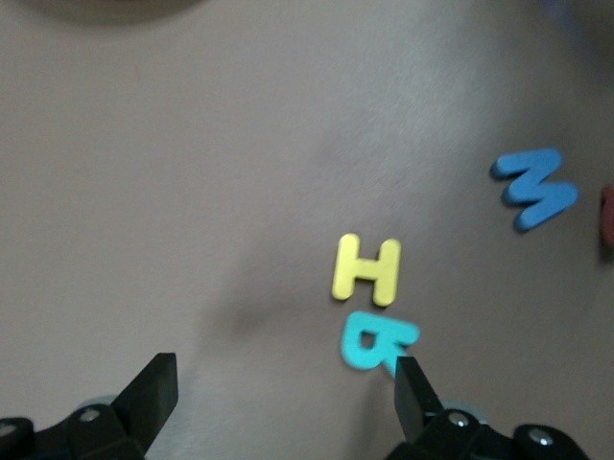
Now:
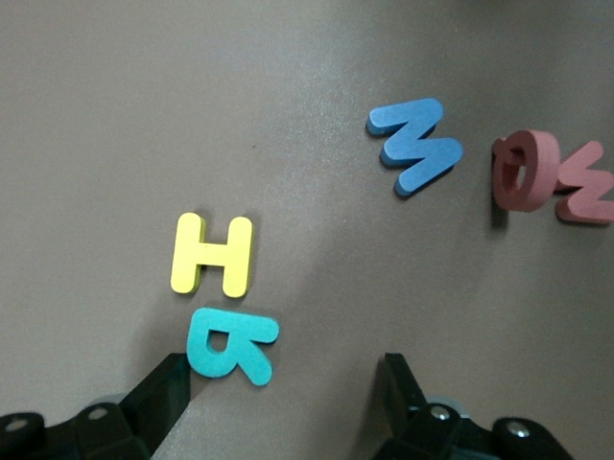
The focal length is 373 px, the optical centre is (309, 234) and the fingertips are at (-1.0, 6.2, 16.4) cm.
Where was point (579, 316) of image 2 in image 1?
out of view
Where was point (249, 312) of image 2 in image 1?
[394, 319]
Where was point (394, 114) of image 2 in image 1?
[518, 161]
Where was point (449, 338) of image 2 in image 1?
[559, 353]
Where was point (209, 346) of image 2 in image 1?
[360, 344]
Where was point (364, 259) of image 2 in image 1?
[488, 281]
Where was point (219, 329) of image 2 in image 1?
[369, 330]
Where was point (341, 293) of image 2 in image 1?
[468, 308]
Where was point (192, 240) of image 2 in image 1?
[350, 256]
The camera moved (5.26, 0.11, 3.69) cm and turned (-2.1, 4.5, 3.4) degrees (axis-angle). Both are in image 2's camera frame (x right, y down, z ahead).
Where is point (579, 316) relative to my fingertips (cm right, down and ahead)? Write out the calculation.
In image 1: out of view, so can't triangulate
Depth ≈ 15.5 cm
Right of the camera ≈ 11.4 cm
Down from the camera ≈ 3.5 cm
Offset = (right, down, depth) − fingertips = (11.4, 3.5, 15.5) − (-1.0, 6.2, 16.4) = (12.4, -2.7, -0.9) cm
Is that point where the fingertips would close? no
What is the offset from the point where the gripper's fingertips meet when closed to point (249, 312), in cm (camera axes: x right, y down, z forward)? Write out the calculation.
In image 1: (394, 319)
Lens distortion: small
Corrected for the turn = (394, 319) rotated by (2.1, -4.5, -3.4) degrees = (368, 299)
Disparity in x = 368 − 249 = 119 px
Pixels from centre = 368 − 309 = 59 px
Depth = (focal length × move right − pixels from centre × move ahead) ÷ disparity = (373 × 5.26 − 59 × 3.69) ÷ 119 = (1961.98 − 217.71) ÷ 119 = 1744.27 ÷ 119 = 14.7 cm
Right of the camera = (x − centre x) × depth ÷ focal length = (249 − 309) × 14.7 ÷ 373 = -2.4 cm
Down from the camera = (y − centre y) × depth ÷ focal length = (312 − 234) × 14.7 ÷ 373 = 3.1 cm
Offset = (right, down, depth) − fingertips = (-2.4, 3.1, 14.7) − (-1.0, 6.2, 16.4) = (-1.4, -3.1, -1.7) cm
Is that point where the fingertips would close? no
